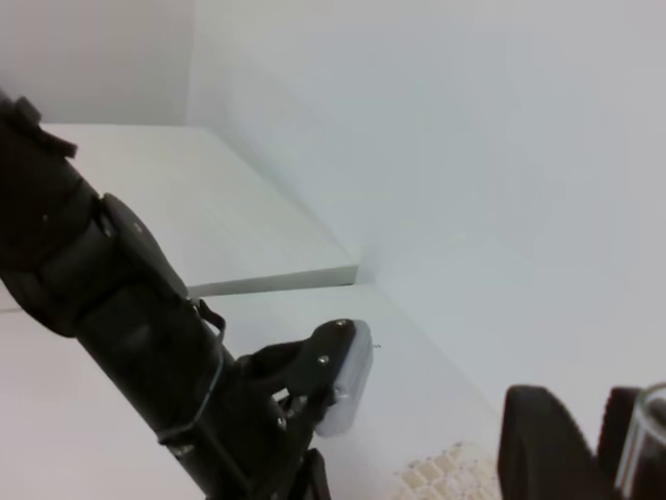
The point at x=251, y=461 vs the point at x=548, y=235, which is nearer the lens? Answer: the point at x=251, y=461
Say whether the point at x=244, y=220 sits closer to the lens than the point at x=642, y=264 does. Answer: no
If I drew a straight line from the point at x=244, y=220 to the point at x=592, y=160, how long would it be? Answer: 51.6 cm
